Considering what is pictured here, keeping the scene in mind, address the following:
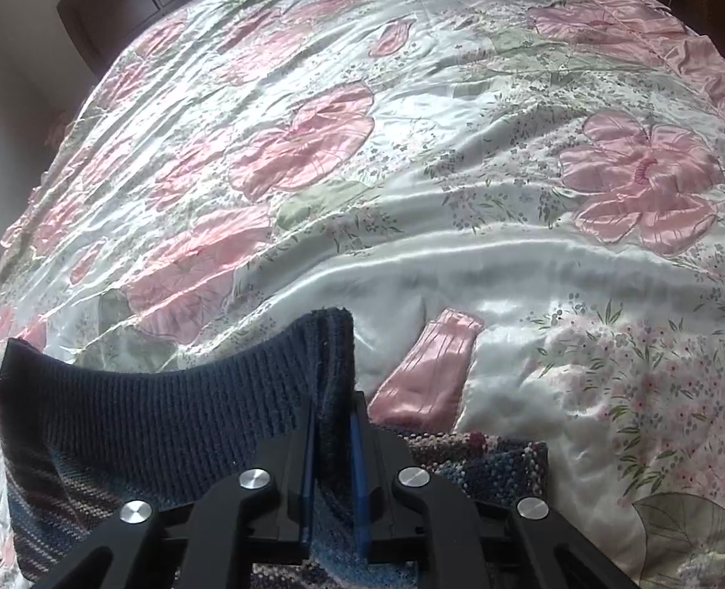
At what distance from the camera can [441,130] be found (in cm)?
34.4

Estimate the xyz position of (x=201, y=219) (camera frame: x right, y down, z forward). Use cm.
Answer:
(-20.6, -9.8, 46.4)

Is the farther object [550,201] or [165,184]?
[165,184]

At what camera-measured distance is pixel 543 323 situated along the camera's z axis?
22.1cm

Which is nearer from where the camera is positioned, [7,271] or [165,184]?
[165,184]

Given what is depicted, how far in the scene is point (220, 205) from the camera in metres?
0.46

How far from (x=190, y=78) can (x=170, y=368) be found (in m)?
0.75

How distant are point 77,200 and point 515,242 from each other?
90.7 cm

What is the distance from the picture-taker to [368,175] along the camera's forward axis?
35.8 centimetres

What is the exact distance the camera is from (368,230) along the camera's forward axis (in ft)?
1.01

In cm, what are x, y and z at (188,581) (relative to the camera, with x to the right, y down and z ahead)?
(-2.9, 4.9, 4.8)

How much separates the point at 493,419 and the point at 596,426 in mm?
62

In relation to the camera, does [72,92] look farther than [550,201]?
Yes

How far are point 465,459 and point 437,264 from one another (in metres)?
0.14

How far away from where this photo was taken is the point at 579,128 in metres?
0.28

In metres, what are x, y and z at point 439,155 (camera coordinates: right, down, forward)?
(0.067, -0.119, 0.314)

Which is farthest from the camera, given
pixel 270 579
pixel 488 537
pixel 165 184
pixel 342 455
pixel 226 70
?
pixel 226 70

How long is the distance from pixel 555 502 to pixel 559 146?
0.872ft

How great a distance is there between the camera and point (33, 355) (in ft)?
0.78

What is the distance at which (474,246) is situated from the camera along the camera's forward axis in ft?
0.85

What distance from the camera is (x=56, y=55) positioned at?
112.6cm

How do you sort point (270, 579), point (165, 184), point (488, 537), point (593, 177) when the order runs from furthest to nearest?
1. point (165, 184)
2. point (593, 177)
3. point (270, 579)
4. point (488, 537)

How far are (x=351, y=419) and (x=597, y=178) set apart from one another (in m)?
0.27
